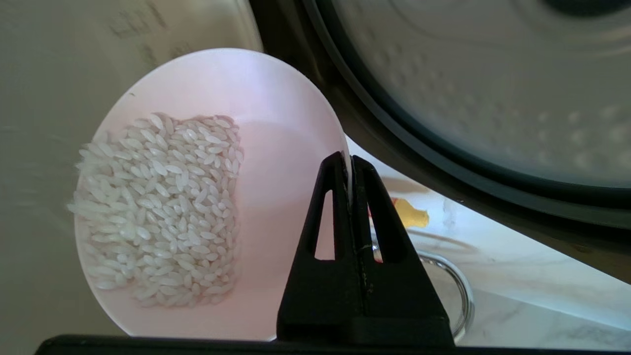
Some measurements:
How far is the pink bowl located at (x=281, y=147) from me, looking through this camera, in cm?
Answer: 17.6cm.
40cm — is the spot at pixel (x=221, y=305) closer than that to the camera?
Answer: Yes.
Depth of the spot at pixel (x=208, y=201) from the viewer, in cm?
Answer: 17.8cm.
